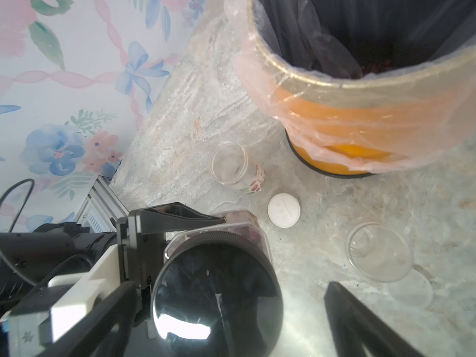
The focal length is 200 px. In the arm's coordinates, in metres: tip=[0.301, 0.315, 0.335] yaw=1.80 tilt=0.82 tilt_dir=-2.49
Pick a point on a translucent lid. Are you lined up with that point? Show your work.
Translucent lid: at (410, 288)
Going straight down, the gripper lands at: (254, 280)
Gap right in the picture ≈ 0.156 m
Gap up in the picture ≈ -0.045 m
Picture right, in the arm's axes = (cos(yaw), sin(yaw)) = (cos(1.80), sin(1.80)) = (-0.227, 0.974)
Picture up, in the arm's axes = (-sin(yaw), cos(yaw)) = (-0.974, -0.227)
Move = gap right × picture right + gap up × picture up = 0.156 × (-0.227, 0.974) + (-0.045) × (-0.974, -0.227) = (0.008, 0.162) m
Goal = tip + move = (0.301, 0.315) + (0.008, 0.162) = (0.309, 0.477) m
Distance to move = √(0.008² + 0.162²) = 0.162 m
Lined up (within 0.02 m)? 0.162 ≥ 0.02, so no
